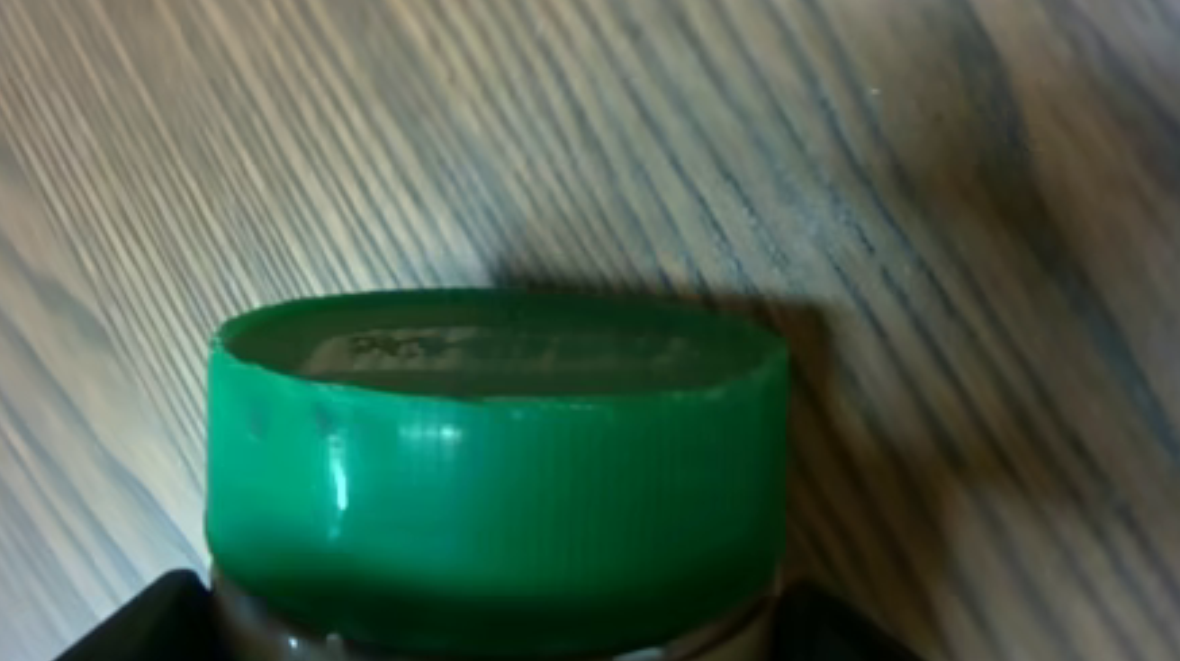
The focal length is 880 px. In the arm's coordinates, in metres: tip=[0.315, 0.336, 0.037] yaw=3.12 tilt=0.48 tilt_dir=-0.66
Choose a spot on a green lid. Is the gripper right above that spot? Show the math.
Green lid: at (500, 451)
Where the gripper would land: (517, 622)
Gap right in the image ≈ 0.006 m
Gap up in the image ≈ 0.025 m
Image right, in the arm's axes = (cos(yaw), sin(yaw)) = (cos(3.12), sin(3.12)) = (-1.000, 0.022)
Image up, in the arm's axes = (-sin(yaw), cos(yaw)) = (-0.022, -1.000)
Move = gap right * image right + gap up * image up = 0.006 * (-1.000, 0.022) + 0.025 * (-0.022, -1.000) = (-0.007, -0.025) m
Goal = tip + move = (0.315, 0.336) + (-0.007, -0.025) = (0.308, 0.311) m
Length of the move = sqrt((-0.007)^2 + (-0.025)^2) = 0.026 m
Lined up (within 0.02 m)? 0.026 >= 0.02, so no
